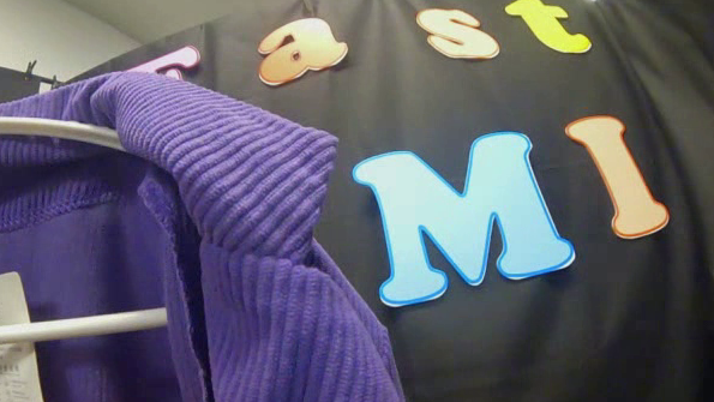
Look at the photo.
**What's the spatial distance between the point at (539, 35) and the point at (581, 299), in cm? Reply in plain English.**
Just about 77.0 centimetres.

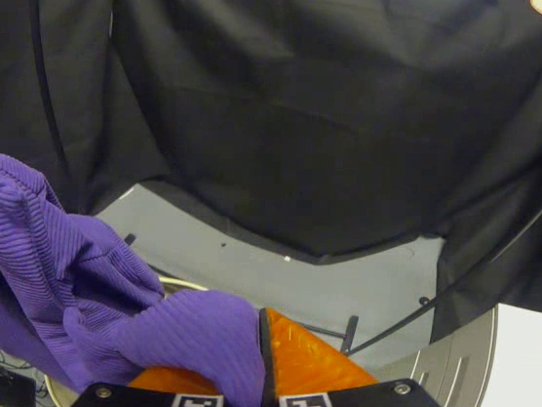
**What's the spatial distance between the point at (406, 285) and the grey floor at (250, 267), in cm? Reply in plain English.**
Just about 59.9 centimetres.

